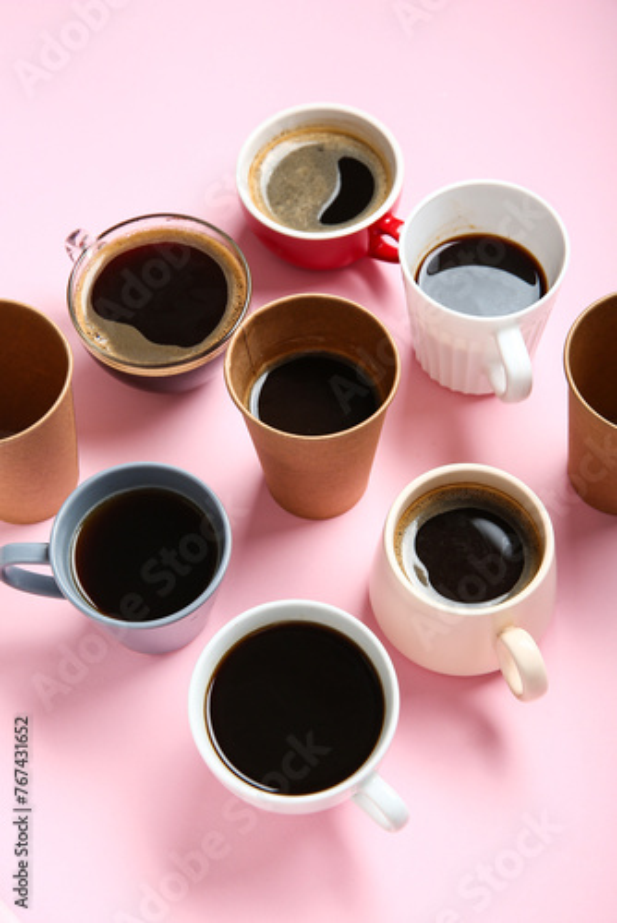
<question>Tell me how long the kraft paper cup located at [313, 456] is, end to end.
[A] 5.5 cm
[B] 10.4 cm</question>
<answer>B</answer>
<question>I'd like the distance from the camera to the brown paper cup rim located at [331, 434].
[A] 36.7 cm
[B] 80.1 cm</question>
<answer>B</answer>
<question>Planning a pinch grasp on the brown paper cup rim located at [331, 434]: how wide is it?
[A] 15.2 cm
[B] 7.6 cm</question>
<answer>B</answer>
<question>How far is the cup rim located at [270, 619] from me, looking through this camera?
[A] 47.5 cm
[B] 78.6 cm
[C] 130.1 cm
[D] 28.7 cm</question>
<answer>B</answer>
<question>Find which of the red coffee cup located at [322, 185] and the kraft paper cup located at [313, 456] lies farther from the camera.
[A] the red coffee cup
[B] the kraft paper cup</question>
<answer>A</answer>
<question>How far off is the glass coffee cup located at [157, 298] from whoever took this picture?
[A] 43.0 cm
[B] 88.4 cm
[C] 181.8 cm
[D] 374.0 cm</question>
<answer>B</answer>
